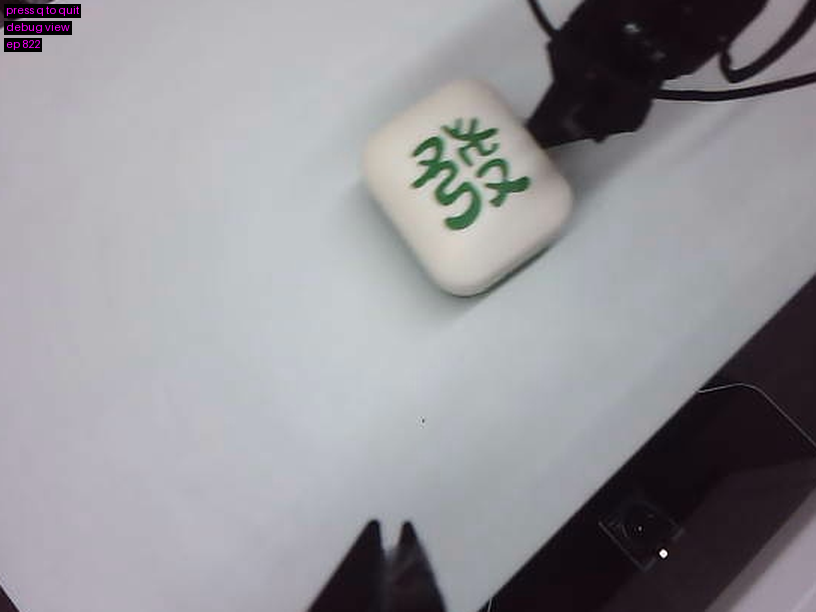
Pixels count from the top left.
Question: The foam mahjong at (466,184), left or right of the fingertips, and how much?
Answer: 1.4 cm right

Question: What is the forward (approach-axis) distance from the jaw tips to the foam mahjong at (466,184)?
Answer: About 28.6 cm

